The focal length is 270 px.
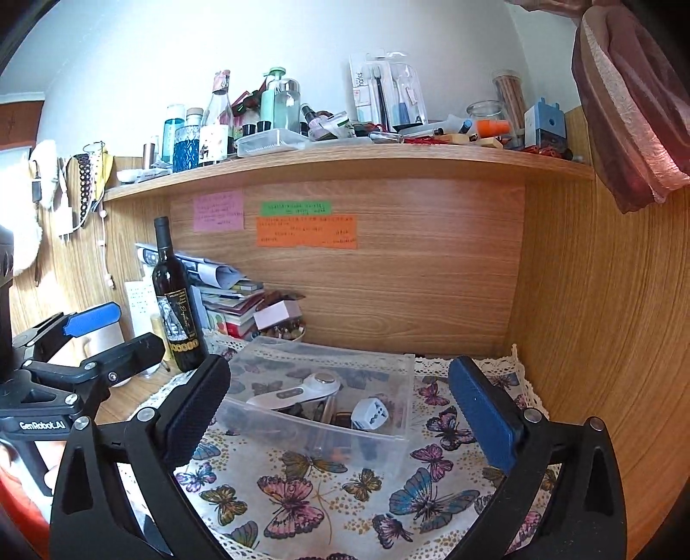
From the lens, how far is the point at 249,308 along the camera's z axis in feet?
1.60

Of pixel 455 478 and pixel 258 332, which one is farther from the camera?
pixel 258 332

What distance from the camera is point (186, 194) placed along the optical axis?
1.738ft

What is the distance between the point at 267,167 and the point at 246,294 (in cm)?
26.9

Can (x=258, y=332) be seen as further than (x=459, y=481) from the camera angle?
Yes

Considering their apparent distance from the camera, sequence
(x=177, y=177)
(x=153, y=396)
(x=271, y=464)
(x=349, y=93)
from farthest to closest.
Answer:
(x=349, y=93) → (x=153, y=396) → (x=177, y=177) → (x=271, y=464)

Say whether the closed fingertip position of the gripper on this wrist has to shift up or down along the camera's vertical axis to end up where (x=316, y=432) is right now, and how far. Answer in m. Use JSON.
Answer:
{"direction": "down", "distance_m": 0.119}

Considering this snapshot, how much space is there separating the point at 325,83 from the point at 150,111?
1.666ft

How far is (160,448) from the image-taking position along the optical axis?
5.3 cm

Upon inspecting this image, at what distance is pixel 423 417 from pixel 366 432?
13.9cm

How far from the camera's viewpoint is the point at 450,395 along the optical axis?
1.207 feet

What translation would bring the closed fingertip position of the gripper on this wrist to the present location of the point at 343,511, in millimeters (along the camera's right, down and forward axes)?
(4, 197, 73)

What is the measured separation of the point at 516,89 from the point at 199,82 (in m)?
0.67

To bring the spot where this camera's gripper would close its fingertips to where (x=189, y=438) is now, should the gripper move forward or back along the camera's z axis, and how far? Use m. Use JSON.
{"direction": "back", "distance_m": 0.062}

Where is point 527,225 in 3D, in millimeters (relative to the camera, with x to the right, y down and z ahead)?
(335, -107, 378)

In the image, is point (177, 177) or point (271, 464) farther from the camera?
point (177, 177)

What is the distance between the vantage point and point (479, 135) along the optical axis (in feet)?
0.75

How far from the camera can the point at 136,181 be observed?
32.2 cm

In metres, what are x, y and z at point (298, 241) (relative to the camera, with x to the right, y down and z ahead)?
(-0.077, -0.086, 0.511)

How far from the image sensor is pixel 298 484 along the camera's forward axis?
23.5cm

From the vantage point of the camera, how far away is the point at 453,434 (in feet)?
0.97

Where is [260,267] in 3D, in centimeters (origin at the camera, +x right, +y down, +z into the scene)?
(-16.5, -3.8, 54.8)

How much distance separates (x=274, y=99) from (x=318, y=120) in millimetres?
85

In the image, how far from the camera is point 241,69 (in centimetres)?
42.9

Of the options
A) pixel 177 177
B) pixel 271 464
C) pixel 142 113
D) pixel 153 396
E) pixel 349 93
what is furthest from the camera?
pixel 142 113

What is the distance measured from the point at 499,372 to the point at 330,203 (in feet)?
1.42

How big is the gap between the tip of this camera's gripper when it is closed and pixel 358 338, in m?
0.42
